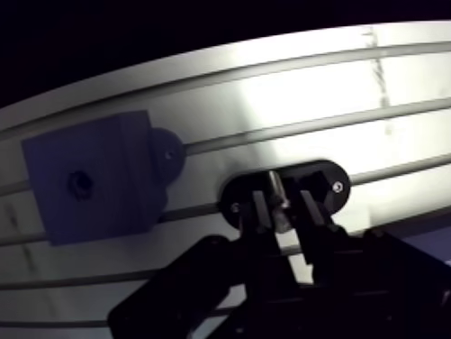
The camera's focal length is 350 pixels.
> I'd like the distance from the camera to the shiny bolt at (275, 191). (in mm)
Close to 186 mm.
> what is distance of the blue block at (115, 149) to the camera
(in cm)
19.8 cm from the camera.
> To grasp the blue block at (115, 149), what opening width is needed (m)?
0.074 m, roughly.
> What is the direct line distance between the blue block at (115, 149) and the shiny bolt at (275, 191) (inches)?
approx 3.8 in
